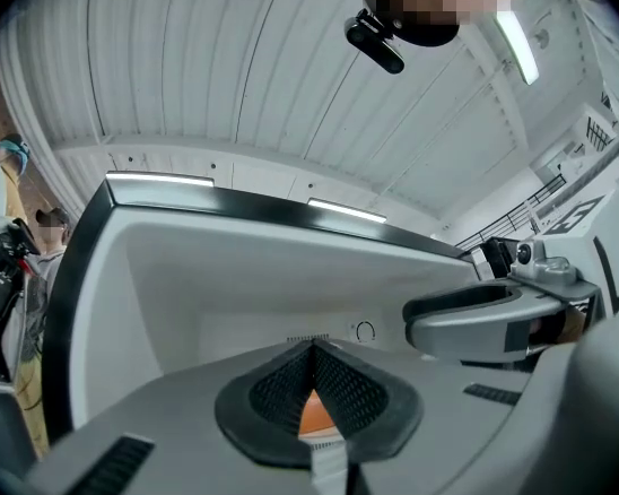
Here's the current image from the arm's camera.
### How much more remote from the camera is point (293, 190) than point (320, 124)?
Approximately 0.71 metres.

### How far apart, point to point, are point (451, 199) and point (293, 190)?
Approximately 2.70 metres.

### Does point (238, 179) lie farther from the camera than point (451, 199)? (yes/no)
No.

